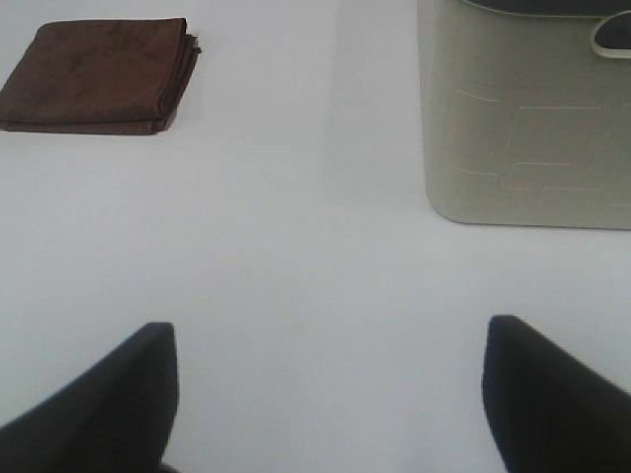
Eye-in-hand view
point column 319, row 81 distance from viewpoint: 56.3cm
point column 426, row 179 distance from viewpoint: 45.2cm
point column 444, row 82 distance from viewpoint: 35.1cm
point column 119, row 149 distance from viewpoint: 51.5cm
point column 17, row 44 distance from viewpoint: 62.1cm
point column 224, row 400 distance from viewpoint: 37.0cm
